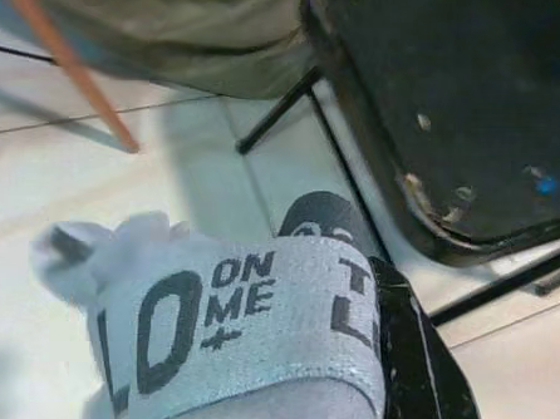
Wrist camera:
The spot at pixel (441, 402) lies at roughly 7 cm from the camera.
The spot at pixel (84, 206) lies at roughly 83 cm from the camera.
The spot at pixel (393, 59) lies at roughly 53 cm from the camera.
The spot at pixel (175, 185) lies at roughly 87 cm from the camera.
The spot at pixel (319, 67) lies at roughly 56 cm from the camera.
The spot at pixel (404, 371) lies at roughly 7 cm from the camera.
